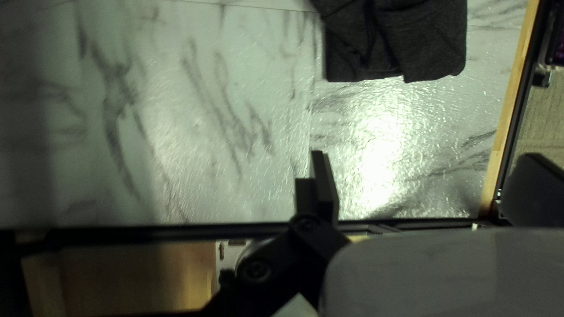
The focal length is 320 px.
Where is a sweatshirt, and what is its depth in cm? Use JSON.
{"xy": [423, 43], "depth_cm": 39.2}
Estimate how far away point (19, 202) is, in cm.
44.6
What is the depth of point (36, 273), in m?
0.488
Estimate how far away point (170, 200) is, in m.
0.477
